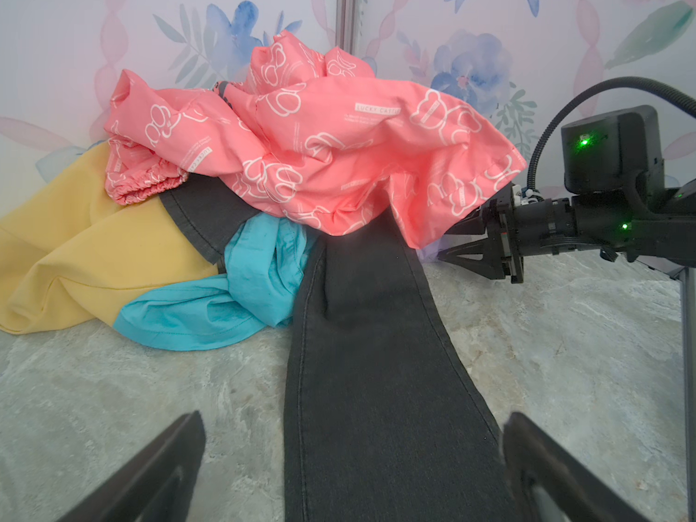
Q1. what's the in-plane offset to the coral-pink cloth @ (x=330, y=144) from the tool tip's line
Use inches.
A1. left: 0.7; up: 1.6

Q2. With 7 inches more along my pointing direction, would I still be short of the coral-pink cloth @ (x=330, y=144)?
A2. Yes.

